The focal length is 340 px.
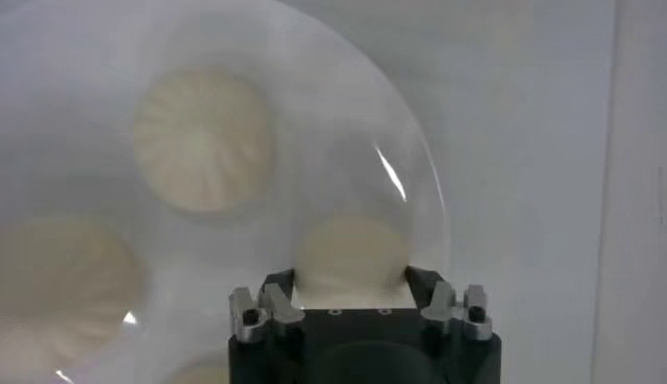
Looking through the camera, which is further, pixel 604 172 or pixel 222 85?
pixel 604 172

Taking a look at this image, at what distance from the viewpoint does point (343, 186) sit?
23.6cm

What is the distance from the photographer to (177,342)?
0.209 meters

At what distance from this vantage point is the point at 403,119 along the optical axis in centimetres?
23.1

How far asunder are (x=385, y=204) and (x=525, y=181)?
142 millimetres

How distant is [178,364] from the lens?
210mm

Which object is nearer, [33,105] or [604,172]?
[33,105]

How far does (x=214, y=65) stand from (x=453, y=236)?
21.1cm

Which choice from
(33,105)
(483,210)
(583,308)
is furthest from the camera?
(583,308)

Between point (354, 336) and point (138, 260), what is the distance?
0.452ft

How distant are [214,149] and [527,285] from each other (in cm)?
28.2

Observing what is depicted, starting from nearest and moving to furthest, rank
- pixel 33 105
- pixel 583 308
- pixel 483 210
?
pixel 33 105 → pixel 483 210 → pixel 583 308

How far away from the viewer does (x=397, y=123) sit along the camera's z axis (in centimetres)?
23.1

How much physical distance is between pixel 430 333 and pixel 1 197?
22.6cm

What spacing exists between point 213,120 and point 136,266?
0.320ft

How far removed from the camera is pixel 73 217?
18.9 centimetres

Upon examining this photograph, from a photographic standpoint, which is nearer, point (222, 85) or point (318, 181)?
point (222, 85)

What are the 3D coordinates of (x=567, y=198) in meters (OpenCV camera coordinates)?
(0.213, 0.000, 0.313)

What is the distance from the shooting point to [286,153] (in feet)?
0.736

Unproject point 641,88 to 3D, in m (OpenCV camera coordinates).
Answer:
(0.292, -0.105, 0.326)

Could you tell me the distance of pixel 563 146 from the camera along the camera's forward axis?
1.015ft

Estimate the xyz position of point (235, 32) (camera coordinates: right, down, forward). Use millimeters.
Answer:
(-59, -97, 200)

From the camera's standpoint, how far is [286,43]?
0.681ft
